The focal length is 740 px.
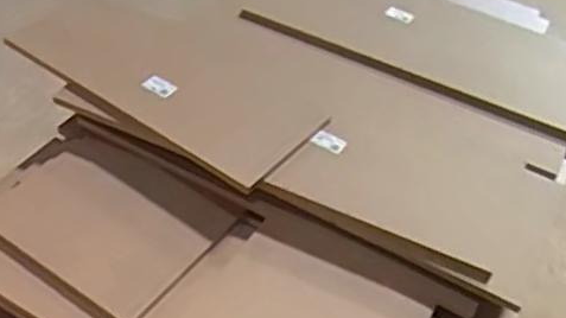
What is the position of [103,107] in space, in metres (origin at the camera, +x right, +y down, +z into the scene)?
(-0.348, -0.100, 1.427)

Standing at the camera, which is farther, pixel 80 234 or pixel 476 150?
pixel 476 150

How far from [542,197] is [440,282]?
1.069ft

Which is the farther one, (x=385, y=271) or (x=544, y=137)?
(x=544, y=137)

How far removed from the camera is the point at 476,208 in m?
1.419

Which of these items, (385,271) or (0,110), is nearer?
(385,271)

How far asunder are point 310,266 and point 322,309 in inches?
3.32

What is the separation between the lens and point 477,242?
1.389 meters

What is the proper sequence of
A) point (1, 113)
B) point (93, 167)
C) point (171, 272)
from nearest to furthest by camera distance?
point (171, 272), point (93, 167), point (1, 113)

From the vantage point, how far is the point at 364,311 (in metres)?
1.227

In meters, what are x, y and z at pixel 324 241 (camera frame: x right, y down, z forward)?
(0.072, 0.144, 1.316)

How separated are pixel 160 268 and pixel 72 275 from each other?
0.145 m

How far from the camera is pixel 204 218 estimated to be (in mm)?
1326

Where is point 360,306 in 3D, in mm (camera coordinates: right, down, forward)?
(125, 241, 1233)

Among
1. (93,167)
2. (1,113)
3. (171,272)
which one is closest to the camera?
(171,272)

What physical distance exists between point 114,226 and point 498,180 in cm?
72.3

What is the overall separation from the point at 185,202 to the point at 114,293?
0.225 meters

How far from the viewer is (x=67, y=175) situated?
139.3cm

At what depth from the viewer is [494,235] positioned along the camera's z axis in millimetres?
1407

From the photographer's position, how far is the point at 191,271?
1250mm

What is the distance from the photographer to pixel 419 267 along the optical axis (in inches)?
49.83

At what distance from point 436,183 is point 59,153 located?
726 millimetres

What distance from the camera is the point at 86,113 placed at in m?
1.438
